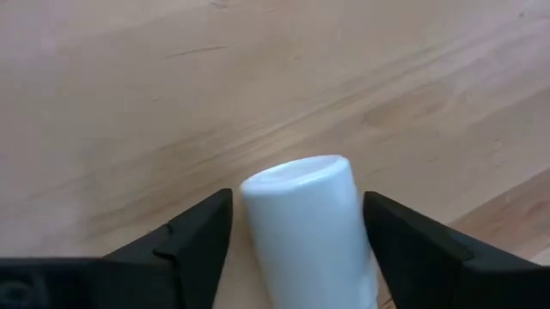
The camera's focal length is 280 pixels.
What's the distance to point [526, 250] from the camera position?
Relative to the camera, point [526, 250] sits at a depth of 16.3cm.
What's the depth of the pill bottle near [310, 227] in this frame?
The depth of the pill bottle near [310, 227] is 8.8cm.
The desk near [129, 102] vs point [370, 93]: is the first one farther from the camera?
no
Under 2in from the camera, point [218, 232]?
no
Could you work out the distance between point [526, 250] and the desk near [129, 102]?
Point [526, 250] and the desk near [129, 102] sit about 22.5cm from each other.
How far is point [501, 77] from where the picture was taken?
The estimated depth of point [501, 77] from the camera is 15.2cm.
